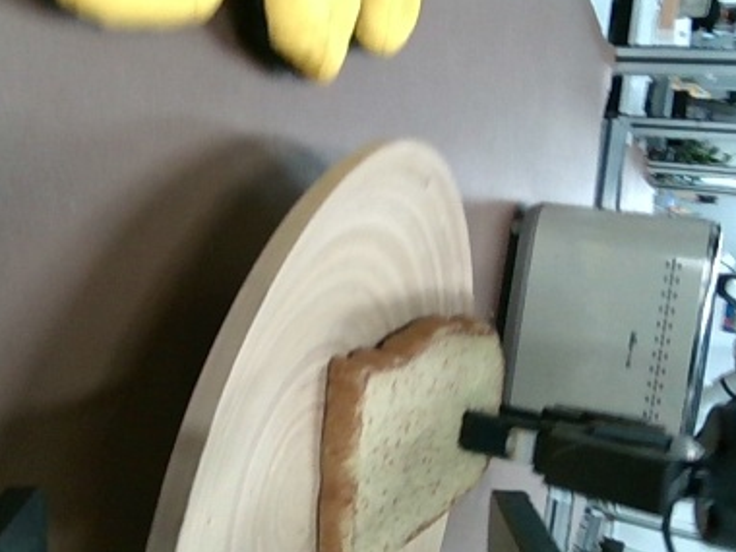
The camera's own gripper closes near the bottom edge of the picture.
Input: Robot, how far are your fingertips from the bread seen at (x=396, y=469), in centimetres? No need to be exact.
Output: Roughly 18cm.
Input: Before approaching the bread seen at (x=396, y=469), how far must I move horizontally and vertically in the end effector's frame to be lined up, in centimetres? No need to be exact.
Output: 5cm to the right / 5cm down.
